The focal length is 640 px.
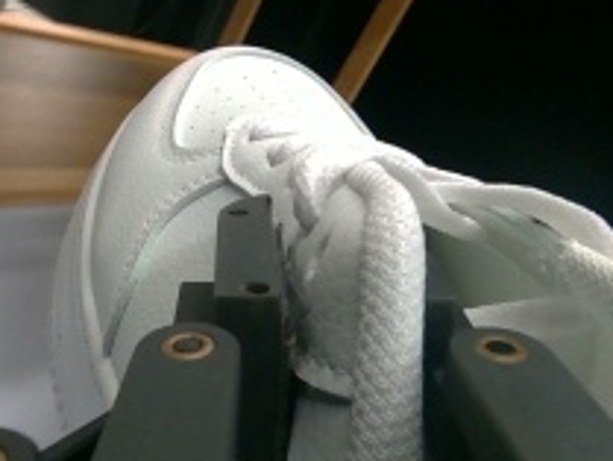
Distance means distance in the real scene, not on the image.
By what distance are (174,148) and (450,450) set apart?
113mm

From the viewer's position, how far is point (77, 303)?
0.491ft

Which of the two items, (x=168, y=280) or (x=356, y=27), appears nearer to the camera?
(x=168, y=280)

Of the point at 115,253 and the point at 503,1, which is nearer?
the point at 115,253

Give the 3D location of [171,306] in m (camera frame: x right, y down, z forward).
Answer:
(-0.030, 0.017, 0.139)

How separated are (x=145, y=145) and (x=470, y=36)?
129.0cm

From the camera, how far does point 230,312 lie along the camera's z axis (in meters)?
0.086

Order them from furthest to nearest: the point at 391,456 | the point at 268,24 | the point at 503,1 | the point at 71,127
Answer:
the point at 268,24, the point at 503,1, the point at 71,127, the point at 391,456

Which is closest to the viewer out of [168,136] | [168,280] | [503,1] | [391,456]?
[391,456]

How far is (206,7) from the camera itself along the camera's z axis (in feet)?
5.852

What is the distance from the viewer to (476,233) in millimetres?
130

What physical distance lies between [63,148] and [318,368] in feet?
1.046

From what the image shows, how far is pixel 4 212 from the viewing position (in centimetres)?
30.1

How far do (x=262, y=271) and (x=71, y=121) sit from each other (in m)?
0.350

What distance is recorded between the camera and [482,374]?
7.4cm

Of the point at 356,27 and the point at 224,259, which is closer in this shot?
the point at 224,259

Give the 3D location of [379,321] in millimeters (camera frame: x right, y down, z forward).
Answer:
(10, 13, 88)

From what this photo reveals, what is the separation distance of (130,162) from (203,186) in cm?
2.3

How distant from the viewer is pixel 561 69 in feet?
4.111

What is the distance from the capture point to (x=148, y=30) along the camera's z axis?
6.291ft

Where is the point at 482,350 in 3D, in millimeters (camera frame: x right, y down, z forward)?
(21, 15, 79)

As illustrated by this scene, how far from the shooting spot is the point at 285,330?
94 mm

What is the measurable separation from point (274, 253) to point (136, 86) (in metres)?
0.446
